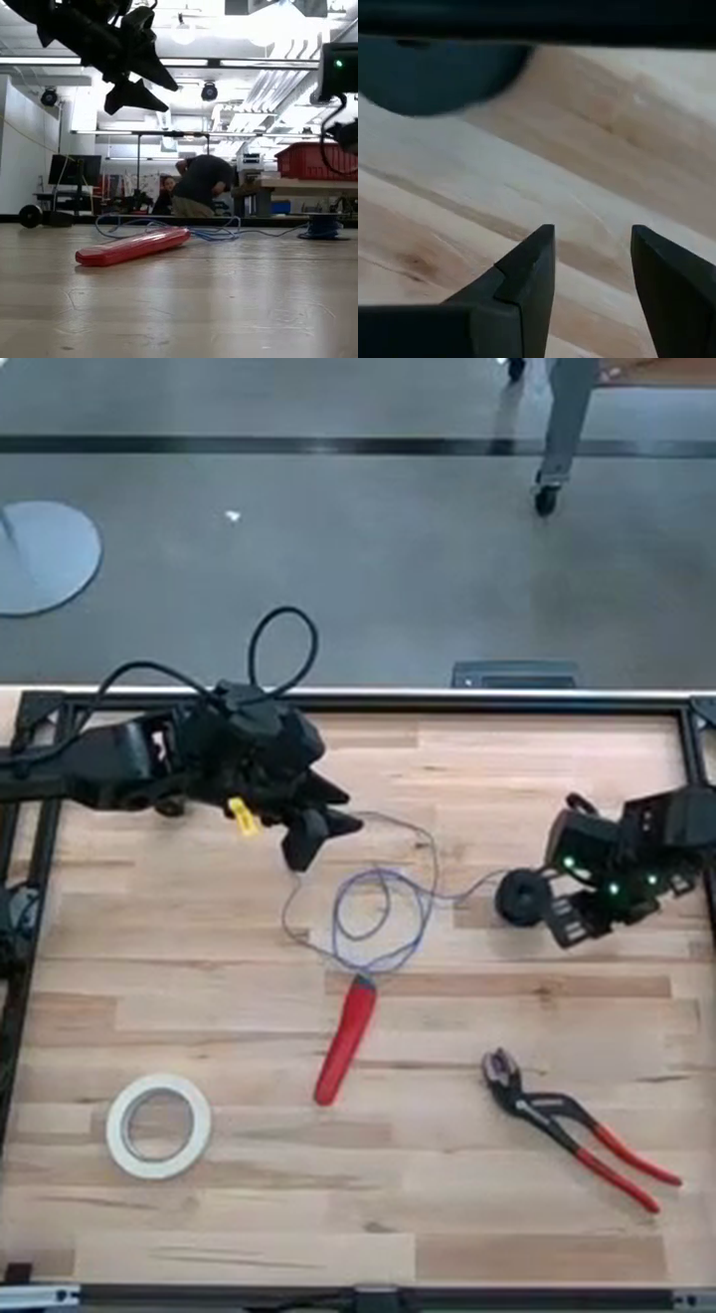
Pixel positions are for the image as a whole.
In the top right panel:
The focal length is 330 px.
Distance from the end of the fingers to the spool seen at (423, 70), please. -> around 0.075 meters
